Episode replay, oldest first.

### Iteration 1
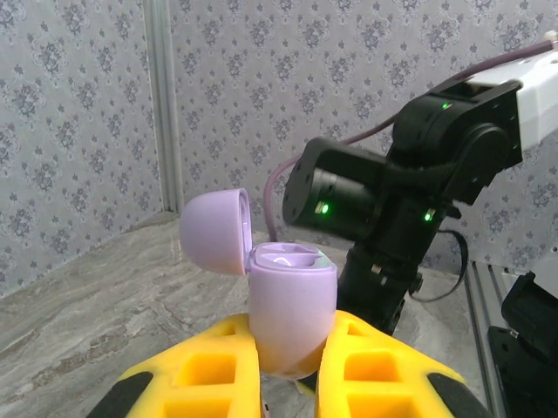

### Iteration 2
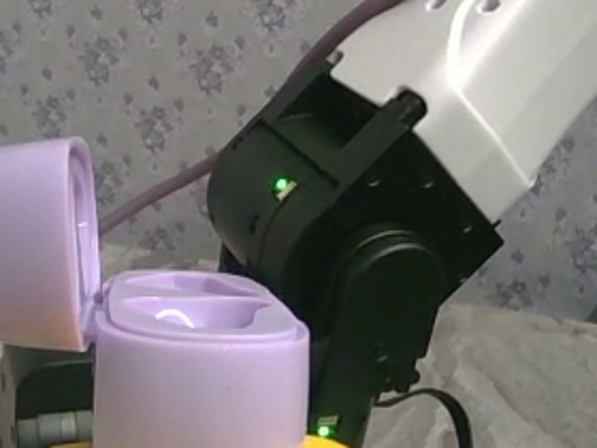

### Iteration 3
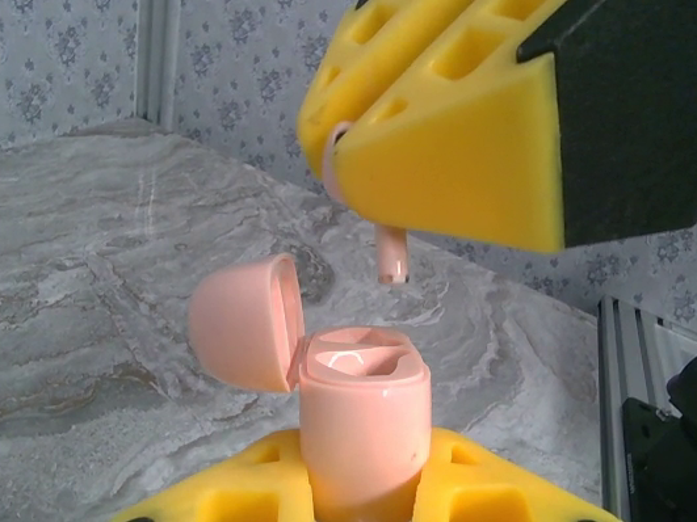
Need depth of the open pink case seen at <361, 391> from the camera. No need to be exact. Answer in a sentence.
The image puts the open pink case seen at <361, 391> at a depth of 0.07 m.
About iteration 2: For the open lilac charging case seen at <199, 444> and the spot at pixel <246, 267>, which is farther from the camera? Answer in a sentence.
Of the open lilac charging case seen at <199, 444> and the spot at pixel <246, 267>, the more remote from the camera is the spot at pixel <246, 267>.
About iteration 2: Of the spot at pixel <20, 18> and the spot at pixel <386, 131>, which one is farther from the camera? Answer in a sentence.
Of the spot at pixel <386, 131> and the spot at pixel <20, 18>, the one with the larger depth is the spot at pixel <20, 18>.
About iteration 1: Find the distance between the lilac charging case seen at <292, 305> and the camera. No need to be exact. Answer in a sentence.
Looking through the camera, the lilac charging case seen at <292, 305> is about 0.07 m away.
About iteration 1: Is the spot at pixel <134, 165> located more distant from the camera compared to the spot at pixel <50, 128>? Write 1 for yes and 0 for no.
1
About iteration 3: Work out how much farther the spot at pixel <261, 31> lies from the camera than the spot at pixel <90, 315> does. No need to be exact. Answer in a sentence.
Relative to the spot at pixel <90, 315>, the spot at pixel <261, 31> is further back by 0.30 m.
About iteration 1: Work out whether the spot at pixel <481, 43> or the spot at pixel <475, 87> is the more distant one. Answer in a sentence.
Checking the spot at pixel <481, 43> against the spot at pixel <475, 87>, the farther from the camera turns out to be the spot at pixel <481, 43>.
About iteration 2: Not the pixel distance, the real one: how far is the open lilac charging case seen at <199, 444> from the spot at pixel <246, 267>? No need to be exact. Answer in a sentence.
The spot at pixel <246, 267> lies at a distance from the open lilac charging case seen at <199, 444> of about 0.16 m.
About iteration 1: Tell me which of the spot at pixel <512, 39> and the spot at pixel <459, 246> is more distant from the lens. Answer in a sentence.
For the spot at pixel <512, 39> versus the spot at pixel <459, 246>, the deeper object is the spot at pixel <459, 246>.
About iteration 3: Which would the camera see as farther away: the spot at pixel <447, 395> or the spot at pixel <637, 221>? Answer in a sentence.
Of the spot at pixel <447, 395> and the spot at pixel <637, 221>, the one farther from the camera is the spot at pixel <447, 395>.
